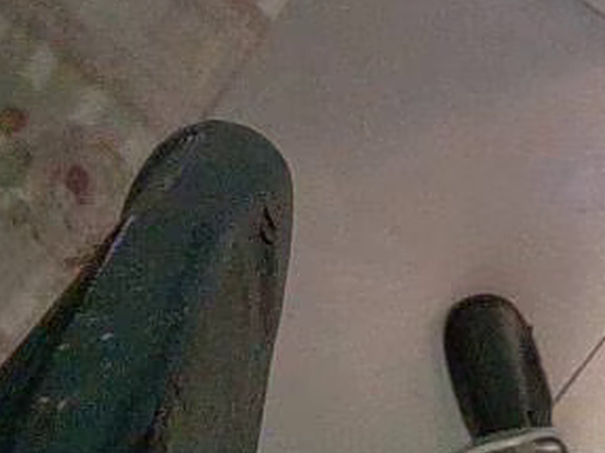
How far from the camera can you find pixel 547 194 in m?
0.629

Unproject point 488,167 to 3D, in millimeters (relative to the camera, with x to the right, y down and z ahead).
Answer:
(138, -44, 637)

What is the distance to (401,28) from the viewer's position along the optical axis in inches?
25.16

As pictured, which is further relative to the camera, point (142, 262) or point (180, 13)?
point (180, 13)

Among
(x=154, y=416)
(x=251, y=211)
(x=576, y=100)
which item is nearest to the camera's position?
(x=154, y=416)

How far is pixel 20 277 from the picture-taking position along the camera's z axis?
73.6 cm

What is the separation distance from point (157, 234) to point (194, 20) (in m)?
0.619

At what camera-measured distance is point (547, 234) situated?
0.634 metres

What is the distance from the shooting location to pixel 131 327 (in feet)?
0.226

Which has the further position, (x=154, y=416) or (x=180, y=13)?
(x=180, y=13)

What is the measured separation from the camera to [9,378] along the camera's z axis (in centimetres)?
6.9

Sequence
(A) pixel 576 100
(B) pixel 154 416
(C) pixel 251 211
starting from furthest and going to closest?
(A) pixel 576 100 → (C) pixel 251 211 → (B) pixel 154 416

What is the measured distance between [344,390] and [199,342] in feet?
2.074

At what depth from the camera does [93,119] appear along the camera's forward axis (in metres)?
0.703

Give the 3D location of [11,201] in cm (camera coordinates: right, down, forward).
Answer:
(-22.4, -2.3, 72.7)

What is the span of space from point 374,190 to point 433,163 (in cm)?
5.0

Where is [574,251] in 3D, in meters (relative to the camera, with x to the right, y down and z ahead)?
(0.202, 0.020, 0.632)

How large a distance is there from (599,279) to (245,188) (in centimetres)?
59.1

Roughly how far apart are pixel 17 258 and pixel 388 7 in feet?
1.155

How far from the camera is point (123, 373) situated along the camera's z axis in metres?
0.066

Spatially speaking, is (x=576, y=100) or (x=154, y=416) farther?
(x=576, y=100)

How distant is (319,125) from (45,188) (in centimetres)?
22.2

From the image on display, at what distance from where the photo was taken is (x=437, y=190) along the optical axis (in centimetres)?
65.0
